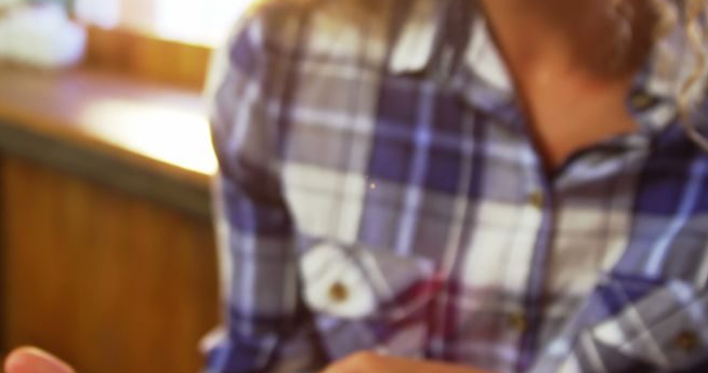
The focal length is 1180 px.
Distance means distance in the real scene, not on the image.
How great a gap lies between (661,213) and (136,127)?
907mm

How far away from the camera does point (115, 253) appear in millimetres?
1964

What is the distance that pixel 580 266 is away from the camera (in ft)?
2.67

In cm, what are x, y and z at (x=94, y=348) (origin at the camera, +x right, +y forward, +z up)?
(-43, 196, -27)

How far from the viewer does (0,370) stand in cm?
41

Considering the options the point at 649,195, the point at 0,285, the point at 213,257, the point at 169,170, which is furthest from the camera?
the point at 0,285

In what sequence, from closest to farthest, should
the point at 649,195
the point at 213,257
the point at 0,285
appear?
the point at 649,195
the point at 213,257
the point at 0,285

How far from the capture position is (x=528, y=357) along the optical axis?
2.71 ft

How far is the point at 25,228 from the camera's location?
228 centimetres

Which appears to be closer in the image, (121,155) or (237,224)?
(237,224)

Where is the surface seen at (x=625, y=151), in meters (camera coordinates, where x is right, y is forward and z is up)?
(0.18, 0.80, 0.02)

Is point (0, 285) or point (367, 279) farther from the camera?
point (0, 285)

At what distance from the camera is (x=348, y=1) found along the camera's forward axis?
3.03 feet

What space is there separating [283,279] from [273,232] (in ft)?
0.12

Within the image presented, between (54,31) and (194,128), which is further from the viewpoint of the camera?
(54,31)

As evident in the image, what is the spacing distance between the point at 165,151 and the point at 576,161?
0.70m

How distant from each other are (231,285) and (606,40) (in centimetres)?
35

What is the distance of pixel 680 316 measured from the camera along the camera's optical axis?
795 millimetres

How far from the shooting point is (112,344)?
1.96 m

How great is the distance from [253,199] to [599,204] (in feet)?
0.89

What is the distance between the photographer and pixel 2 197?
7.75 feet

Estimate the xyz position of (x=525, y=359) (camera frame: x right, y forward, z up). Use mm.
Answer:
(120, 827, -121)

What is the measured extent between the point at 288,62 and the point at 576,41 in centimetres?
23
